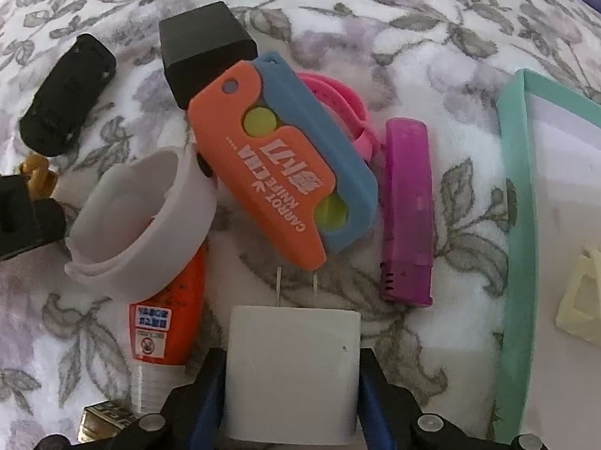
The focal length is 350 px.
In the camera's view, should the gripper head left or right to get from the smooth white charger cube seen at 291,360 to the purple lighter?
right

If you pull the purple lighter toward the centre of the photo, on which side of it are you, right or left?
left

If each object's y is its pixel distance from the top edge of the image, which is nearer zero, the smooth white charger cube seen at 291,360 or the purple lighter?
the purple lighter

